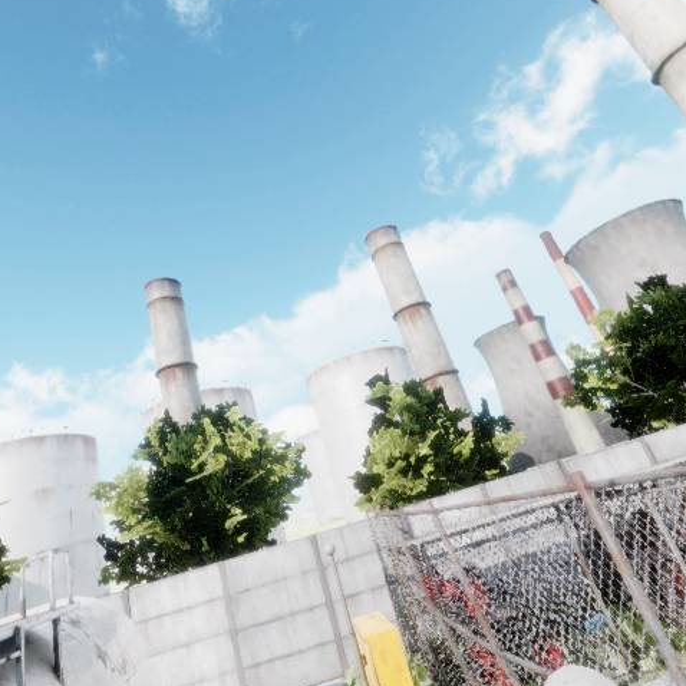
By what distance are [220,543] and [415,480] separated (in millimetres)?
7500

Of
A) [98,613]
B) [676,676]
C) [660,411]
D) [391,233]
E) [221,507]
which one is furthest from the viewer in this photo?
[391,233]

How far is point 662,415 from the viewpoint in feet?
70.0

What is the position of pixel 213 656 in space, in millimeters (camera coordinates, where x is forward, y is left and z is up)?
(13262, 3795, -8954)

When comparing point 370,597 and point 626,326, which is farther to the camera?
point 626,326

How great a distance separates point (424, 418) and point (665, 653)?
1457 cm

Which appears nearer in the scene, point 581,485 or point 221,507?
point 581,485

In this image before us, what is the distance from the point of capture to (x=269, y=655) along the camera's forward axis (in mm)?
13423

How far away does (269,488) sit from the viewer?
19.0 meters

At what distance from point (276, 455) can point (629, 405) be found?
15.6m

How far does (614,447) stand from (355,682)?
1113cm

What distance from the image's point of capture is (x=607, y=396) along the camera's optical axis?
2225cm

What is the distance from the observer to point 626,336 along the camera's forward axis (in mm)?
22774

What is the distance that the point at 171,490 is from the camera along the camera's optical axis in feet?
57.4

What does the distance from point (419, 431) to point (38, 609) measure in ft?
43.2

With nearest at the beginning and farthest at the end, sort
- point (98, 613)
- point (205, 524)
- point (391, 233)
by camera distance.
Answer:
point (98, 613), point (205, 524), point (391, 233)

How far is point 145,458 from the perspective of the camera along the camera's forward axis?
1872 cm

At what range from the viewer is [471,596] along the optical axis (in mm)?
5466

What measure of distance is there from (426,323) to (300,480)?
49203mm

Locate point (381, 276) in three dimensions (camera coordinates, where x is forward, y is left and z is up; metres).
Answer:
(72.47, -5.55, 10.61)

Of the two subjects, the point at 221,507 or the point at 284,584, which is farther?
the point at 221,507

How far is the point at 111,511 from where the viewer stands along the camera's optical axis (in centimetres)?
1686

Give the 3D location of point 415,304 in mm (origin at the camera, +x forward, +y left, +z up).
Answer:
(68644, -10228, 5750)
